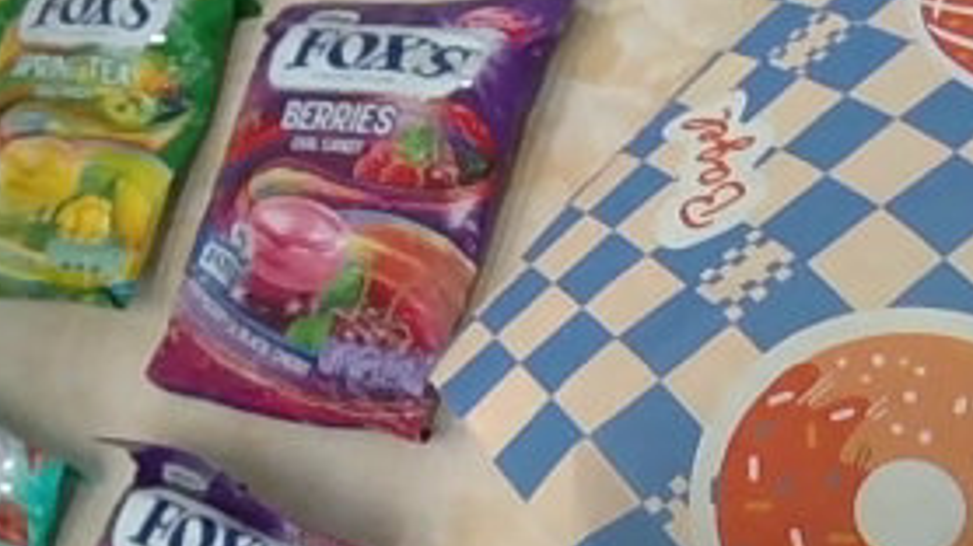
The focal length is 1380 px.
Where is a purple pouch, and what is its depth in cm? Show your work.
Location: (379, 124)
Endpoints: (283, 413), (424, 6)
Apparent span = sqrt((424 - 283)^2 + (413 - 6)^2) = 431 px
Actual span: about 15.3 cm
Depth = focal length * actual span / apparent span = 1380 * 15.3 / 431 = 49.0 cm
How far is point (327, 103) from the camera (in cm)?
48.3
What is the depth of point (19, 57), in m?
0.598
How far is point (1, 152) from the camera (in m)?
0.590
